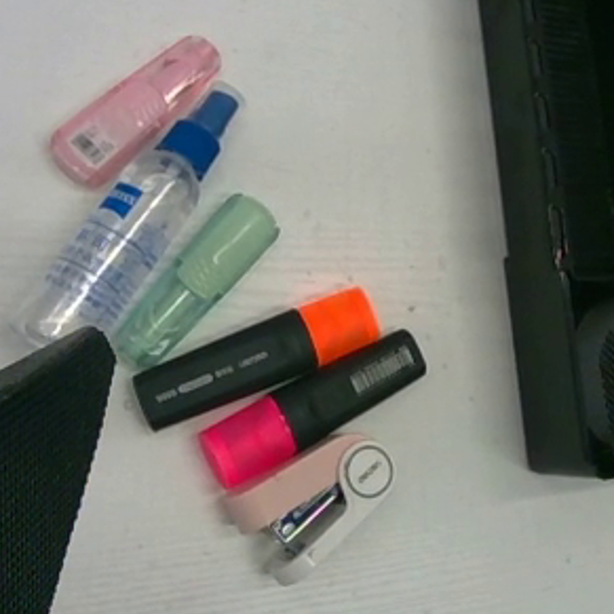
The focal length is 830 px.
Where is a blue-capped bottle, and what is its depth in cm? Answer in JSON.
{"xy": [93, 279], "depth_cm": 30.4}
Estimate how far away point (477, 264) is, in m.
0.409
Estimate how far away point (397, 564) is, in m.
0.360
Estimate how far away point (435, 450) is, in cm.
37.9
